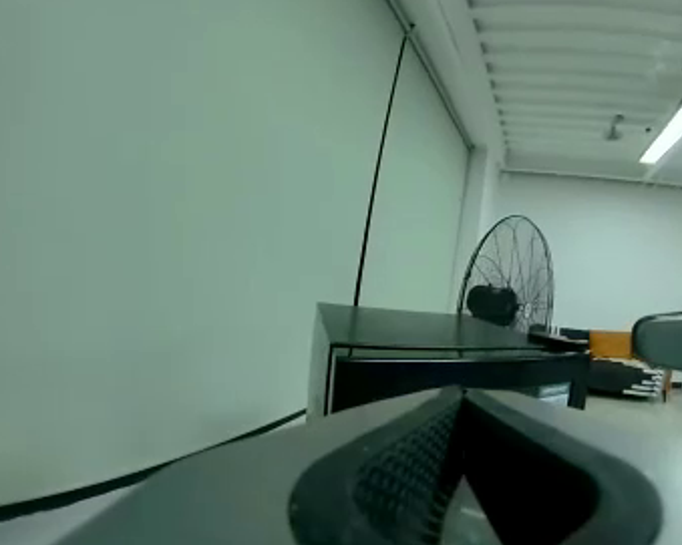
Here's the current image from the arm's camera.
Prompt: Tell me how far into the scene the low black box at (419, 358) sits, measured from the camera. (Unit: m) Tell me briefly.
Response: Maybe 0.3 metres.

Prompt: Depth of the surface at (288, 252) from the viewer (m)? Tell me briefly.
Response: Depth: 1.2 metres.

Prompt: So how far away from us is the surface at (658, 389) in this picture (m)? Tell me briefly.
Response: Approximately 2.0 metres.

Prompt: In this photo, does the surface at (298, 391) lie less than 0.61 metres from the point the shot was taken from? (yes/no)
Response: No

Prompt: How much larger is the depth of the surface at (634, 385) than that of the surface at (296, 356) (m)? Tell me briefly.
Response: Roughly 0.9 metres.

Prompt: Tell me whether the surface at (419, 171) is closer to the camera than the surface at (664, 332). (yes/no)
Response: No

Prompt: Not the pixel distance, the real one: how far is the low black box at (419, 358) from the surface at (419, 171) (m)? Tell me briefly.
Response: Straight line: 1.9 metres.

